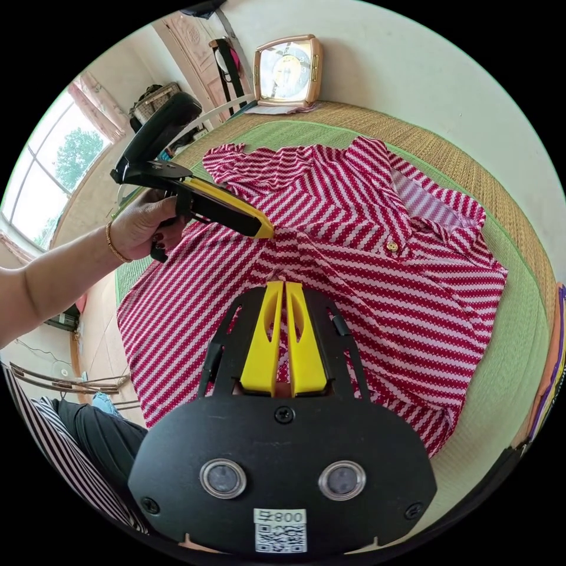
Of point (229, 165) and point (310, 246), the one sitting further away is point (229, 165).
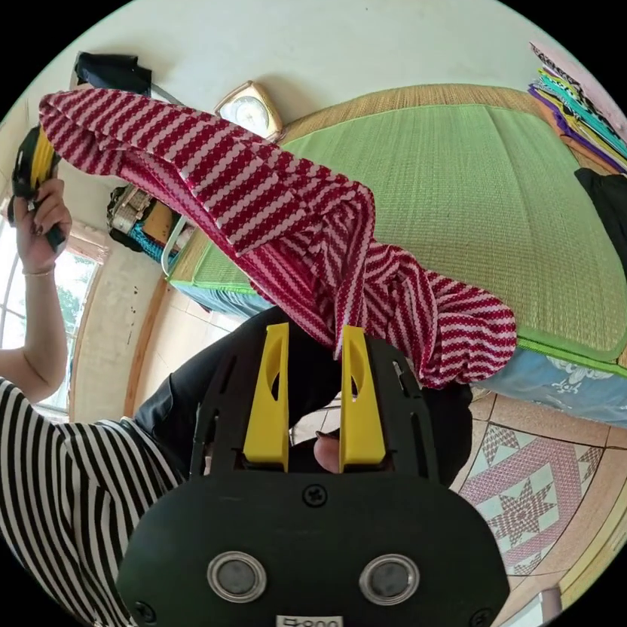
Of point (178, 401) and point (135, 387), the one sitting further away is point (135, 387).
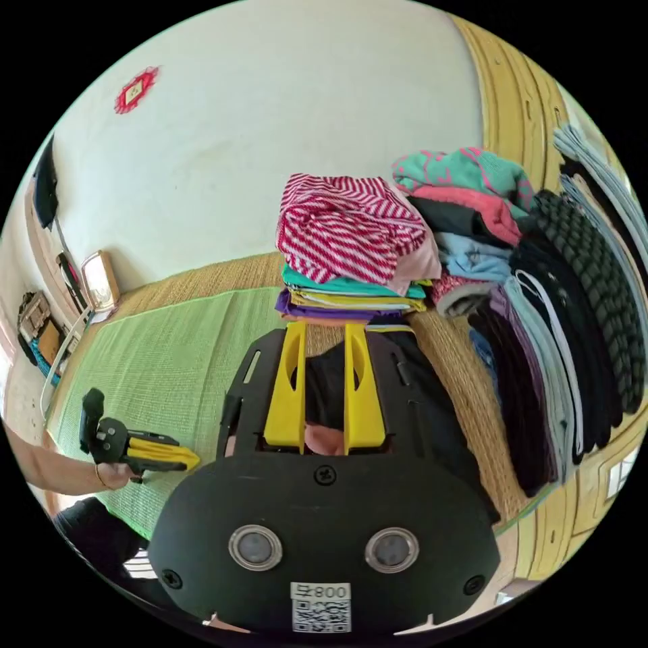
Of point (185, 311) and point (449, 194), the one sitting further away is point (185, 311).
